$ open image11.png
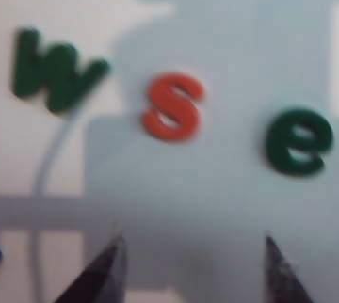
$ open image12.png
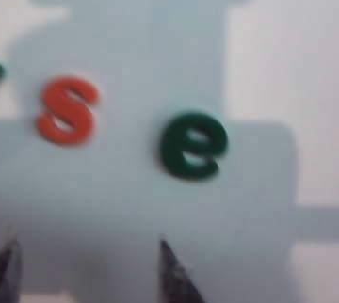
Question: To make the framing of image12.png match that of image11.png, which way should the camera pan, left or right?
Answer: Left

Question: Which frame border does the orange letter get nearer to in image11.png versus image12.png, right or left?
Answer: Right

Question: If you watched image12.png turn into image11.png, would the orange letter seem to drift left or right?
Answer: Right

